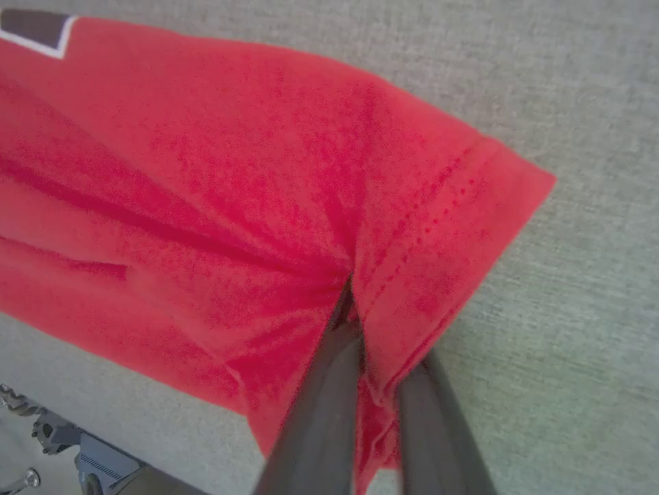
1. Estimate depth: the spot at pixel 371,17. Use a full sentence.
The distance between the lens and the spot at pixel 371,17 is 88 millimeters.
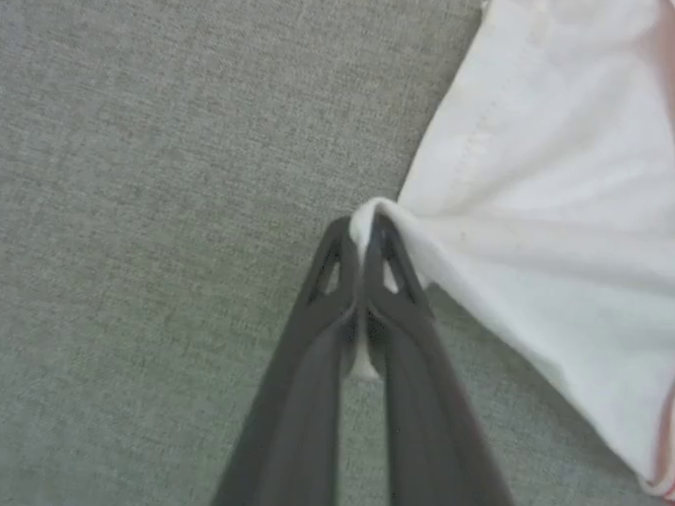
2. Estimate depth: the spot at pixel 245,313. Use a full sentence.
The distance between the lens and the spot at pixel 245,313 is 127 millimeters.
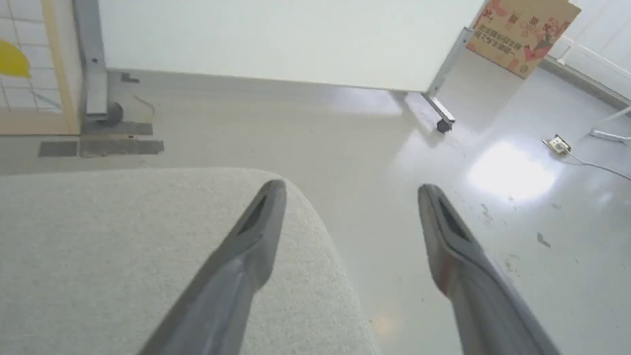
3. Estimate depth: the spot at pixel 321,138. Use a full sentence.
The distance between the lens and the spot at pixel 321,138 is 1112 millimeters.
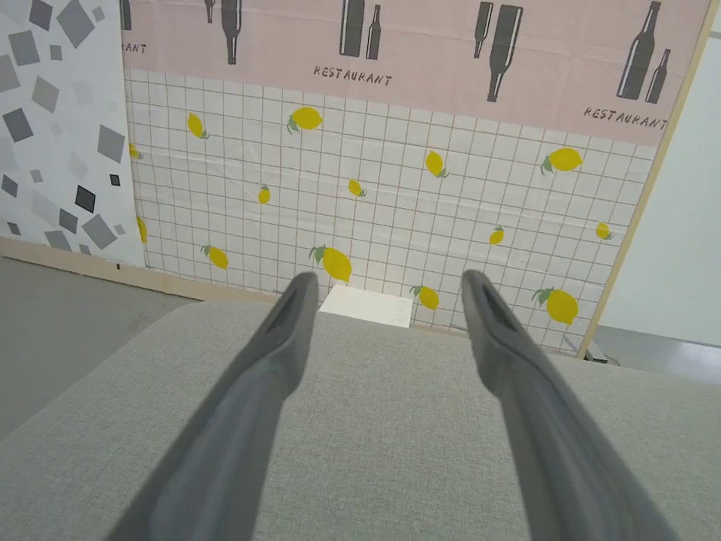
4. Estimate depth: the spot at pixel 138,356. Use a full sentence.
The distance between the lens and the spot at pixel 138,356 is 392 millimeters.
